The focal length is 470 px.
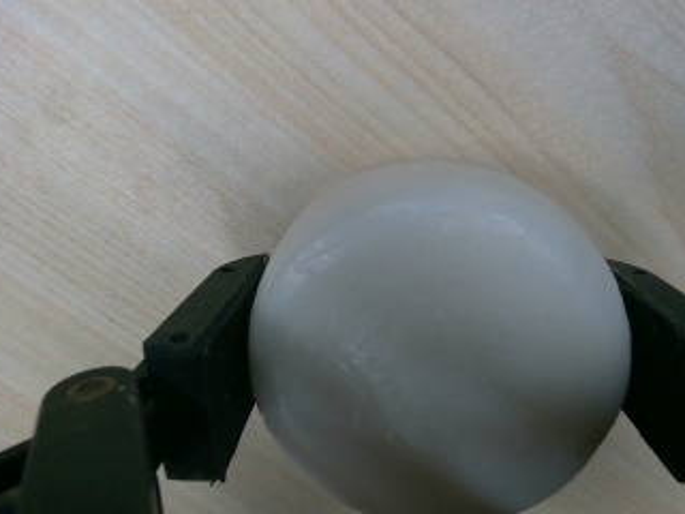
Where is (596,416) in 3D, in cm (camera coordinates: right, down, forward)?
(3.9, 2.5, 6.8)

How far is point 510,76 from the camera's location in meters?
0.091

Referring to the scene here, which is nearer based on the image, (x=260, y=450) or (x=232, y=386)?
(x=232, y=386)

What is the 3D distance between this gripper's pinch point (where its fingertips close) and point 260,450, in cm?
6.3

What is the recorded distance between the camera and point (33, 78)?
0.339 feet

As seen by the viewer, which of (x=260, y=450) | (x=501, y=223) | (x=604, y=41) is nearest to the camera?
(x=501, y=223)

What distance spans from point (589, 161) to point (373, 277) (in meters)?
0.059

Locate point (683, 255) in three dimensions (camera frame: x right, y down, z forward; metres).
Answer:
(0.077, 0.000, 0.097)

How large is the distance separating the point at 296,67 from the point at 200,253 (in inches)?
1.86

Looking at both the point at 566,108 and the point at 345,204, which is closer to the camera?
the point at 345,204

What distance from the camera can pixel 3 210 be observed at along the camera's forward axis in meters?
0.114

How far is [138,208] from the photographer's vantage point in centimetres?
11.0

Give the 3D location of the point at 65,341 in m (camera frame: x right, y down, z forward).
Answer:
(-0.069, 0.021, 0.123)

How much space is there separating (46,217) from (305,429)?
0.268 ft

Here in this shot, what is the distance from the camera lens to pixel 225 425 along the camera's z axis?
0.075 m

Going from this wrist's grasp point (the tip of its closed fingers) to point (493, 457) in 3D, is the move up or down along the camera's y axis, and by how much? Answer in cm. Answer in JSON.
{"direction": "down", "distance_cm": 2.4}

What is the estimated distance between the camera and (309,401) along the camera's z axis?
0.073 m

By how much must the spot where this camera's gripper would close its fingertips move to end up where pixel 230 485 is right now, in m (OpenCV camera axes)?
(-0.050, 0.056, 0.020)

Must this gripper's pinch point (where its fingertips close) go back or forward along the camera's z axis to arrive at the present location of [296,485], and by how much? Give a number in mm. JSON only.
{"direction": "forward", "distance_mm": 18}

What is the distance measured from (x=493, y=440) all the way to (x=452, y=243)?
1.21 inches

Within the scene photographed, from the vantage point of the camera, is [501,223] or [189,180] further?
[189,180]

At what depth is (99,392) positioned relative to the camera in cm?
6.5

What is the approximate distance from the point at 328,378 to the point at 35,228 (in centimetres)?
8.5

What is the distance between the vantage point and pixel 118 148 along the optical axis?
106 mm

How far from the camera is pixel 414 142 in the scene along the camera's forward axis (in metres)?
0.097

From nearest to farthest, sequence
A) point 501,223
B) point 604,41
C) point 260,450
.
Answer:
point 501,223
point 604,41
point 260,450
